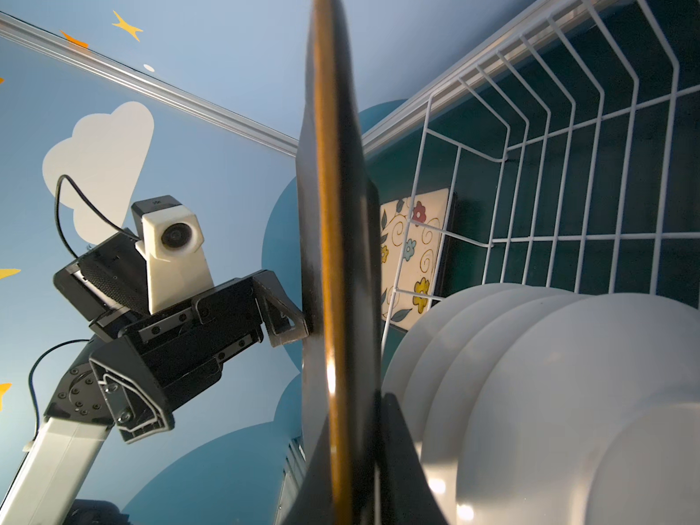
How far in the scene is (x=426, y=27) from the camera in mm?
376

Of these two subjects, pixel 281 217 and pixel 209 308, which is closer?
pixel 209 308

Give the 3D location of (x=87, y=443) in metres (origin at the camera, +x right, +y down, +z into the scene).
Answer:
(-0.262, 0.168, 0.309)

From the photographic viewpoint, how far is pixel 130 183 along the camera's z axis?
675 millimetres

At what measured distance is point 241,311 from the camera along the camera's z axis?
0.27 metres

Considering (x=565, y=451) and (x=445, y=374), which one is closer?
(x=565, y=451)

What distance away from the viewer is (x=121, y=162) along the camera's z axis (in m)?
0.67

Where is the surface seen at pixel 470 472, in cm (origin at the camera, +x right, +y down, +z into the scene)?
(5.7, 9.1, 14.4)

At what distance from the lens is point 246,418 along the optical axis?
31.69 inches

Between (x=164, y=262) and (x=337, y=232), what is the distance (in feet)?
0.71

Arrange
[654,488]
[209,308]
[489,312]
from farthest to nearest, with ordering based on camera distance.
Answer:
[209,308] > [489,312] > [654,488]

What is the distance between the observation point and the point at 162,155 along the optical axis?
69.9 cm

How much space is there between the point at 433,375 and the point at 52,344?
0.81m

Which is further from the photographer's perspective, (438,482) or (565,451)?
(438,482)

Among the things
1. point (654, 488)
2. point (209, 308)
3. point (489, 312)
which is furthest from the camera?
point (209, 308)

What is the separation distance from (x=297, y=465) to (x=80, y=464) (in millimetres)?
563

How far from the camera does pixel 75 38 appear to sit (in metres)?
0.58

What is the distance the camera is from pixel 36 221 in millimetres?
613

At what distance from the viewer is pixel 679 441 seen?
0.13 m

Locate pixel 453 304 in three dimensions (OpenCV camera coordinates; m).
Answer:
(0.074, 0.027, 0.215)

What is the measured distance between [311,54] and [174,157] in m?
0.79

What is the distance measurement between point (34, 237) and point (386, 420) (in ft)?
2.78

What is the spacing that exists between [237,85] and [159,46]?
0.472ft
